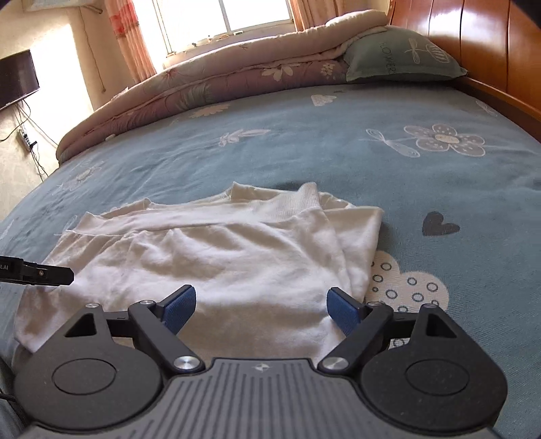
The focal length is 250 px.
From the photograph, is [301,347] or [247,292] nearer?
[301,347]

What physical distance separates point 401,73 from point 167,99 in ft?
2.973

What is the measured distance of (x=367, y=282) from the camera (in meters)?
0.175

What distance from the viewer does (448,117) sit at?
0.394 m

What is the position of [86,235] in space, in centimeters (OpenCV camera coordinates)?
(-26.3, 0.5, 31.3)

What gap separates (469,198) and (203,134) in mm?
568

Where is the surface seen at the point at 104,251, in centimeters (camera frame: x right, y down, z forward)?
(-20.3, 2.5, 28.0)

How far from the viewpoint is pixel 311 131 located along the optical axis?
1.426ft

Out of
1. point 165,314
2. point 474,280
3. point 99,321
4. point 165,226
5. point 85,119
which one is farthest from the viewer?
point 85,119

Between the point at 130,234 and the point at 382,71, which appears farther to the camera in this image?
the point at 382,71

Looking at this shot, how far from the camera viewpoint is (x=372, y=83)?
67.0cm

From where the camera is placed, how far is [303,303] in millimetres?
168

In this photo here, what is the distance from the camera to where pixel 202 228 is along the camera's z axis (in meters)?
0.258

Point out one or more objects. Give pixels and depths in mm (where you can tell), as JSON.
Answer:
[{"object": "rolled floral quilt", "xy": [220, 84], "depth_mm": 848}, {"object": "window", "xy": [222, 15]}, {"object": "green pillow", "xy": [402, 60], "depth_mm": 565}]

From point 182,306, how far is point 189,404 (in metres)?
0.081

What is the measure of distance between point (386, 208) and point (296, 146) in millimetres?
209

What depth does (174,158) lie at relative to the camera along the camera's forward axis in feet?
1.640

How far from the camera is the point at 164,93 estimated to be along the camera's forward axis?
0.903 metres
